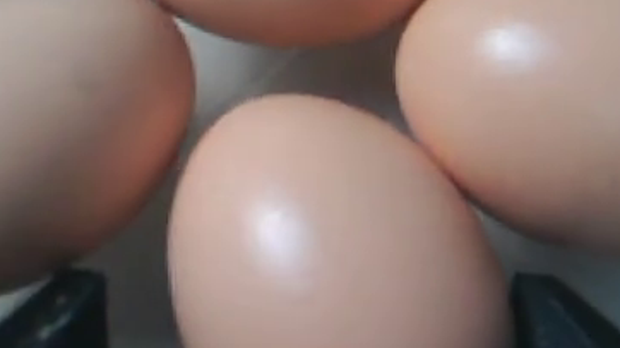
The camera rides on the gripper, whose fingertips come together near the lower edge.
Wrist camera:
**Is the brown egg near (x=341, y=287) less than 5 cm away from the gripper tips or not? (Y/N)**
Y.

